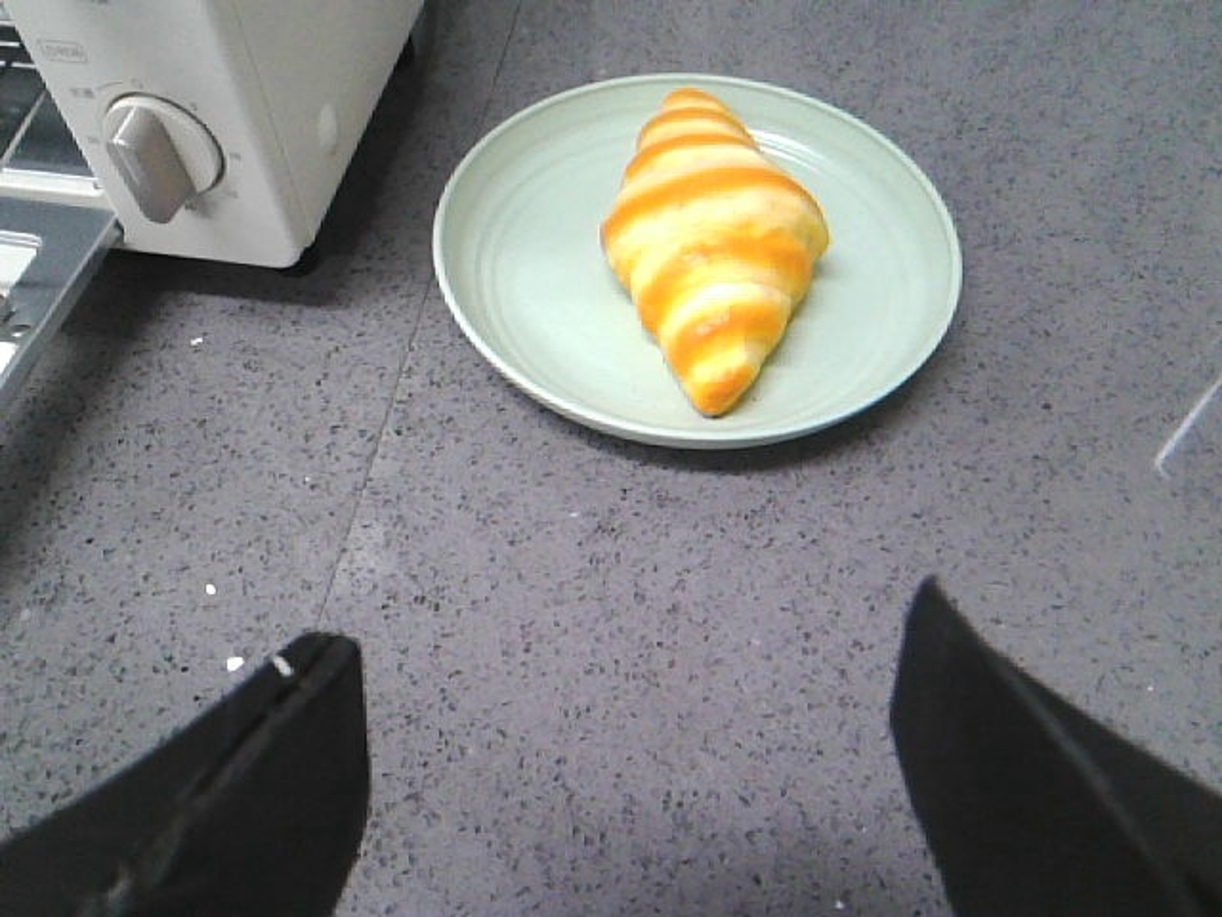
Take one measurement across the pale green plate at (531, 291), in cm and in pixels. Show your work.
True size ≈ 18.9 cm
Edges: (434, 261), (959, 261)
Size in pixels = 959 - 434 = 525 px
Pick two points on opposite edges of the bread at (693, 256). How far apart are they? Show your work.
True size ≈ 7.1 cm
Edges: (637, 312), (782, 171)
Size in pixels = √((782 - 637)² + (312 - 171)²) = 202 px
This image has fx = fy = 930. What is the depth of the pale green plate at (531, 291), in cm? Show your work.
Distance from the camera = focal length · true size / size in pixels = 930 · 18.9 / 525 = 33.5 cm
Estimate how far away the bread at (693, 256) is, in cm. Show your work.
Distance from the camera = focal length · true size / size in pixels = 930 · 7.1 / 202 = 32.7 cm
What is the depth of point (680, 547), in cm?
30.1
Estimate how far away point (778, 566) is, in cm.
29.7
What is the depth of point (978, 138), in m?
0.428
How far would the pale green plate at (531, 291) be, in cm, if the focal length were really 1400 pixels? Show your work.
Distance from the camera = focal length · true size / size in pixels = 1400 · 18.9 / 525 = 50.4 cm
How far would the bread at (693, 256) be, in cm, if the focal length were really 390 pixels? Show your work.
Distance from the camera = focal length · true size / size in pixels = 390 · 7.1 / 202 = 13.7 cm
